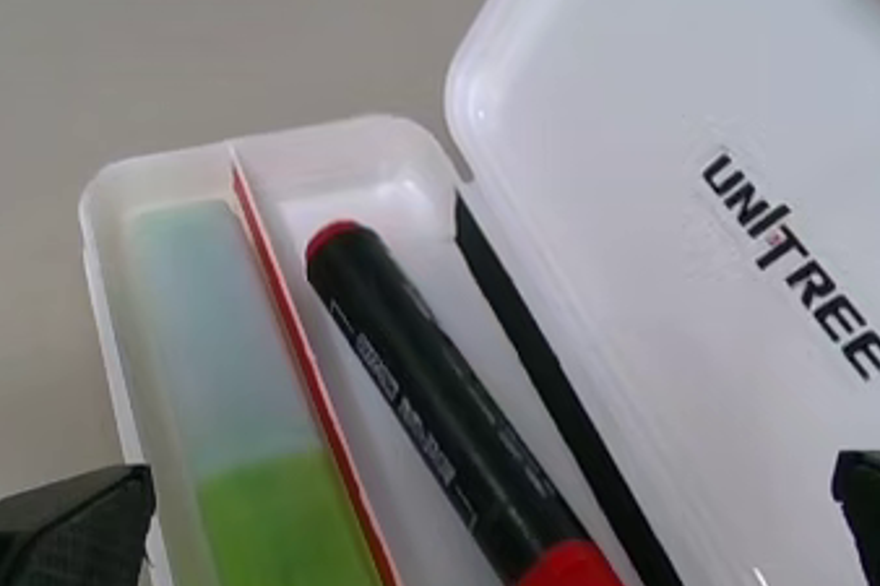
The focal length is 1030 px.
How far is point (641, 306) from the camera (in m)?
0.204
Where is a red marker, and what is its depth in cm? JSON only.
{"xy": [555, 574], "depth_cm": 18.1}
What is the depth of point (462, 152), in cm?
24.7
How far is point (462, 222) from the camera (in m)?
0.241
